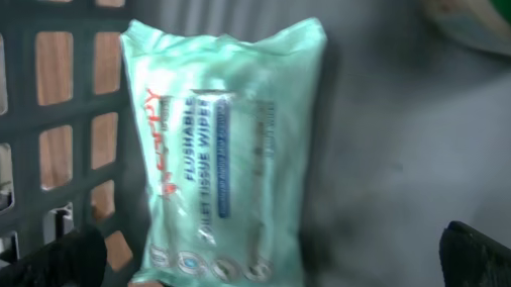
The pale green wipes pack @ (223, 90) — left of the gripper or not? yes
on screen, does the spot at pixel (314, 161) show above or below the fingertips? above
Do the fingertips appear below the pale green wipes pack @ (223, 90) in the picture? yes
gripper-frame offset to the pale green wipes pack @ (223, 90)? left 18 mm, up 32 mm, forward 41 mm
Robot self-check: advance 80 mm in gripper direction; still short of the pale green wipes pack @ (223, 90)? no
